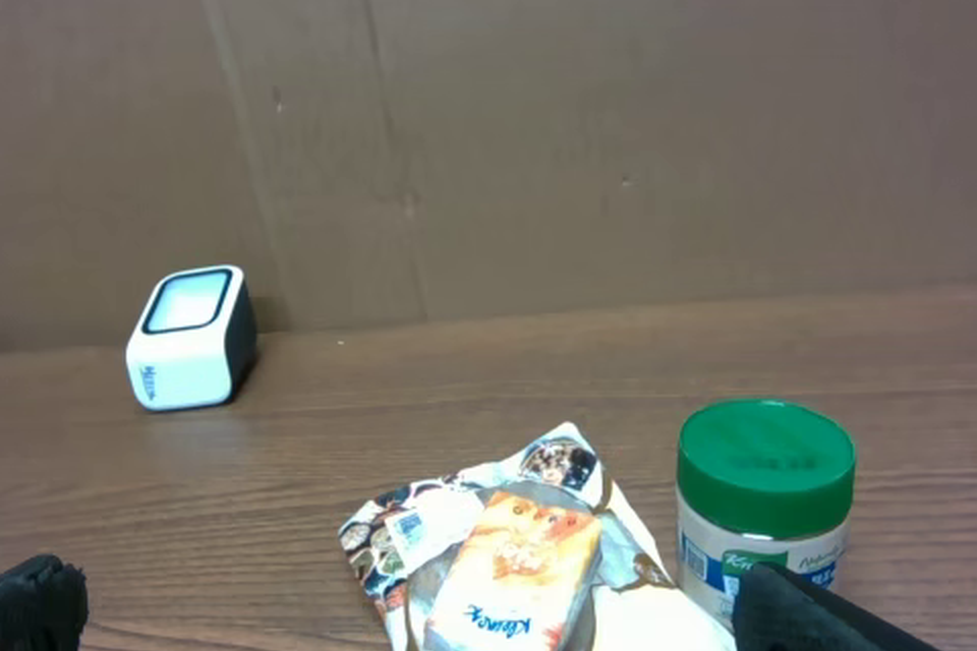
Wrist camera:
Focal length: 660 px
- Fingertips: closer than 5 inches to the packet at pixel [542, 621]?
- Nope.
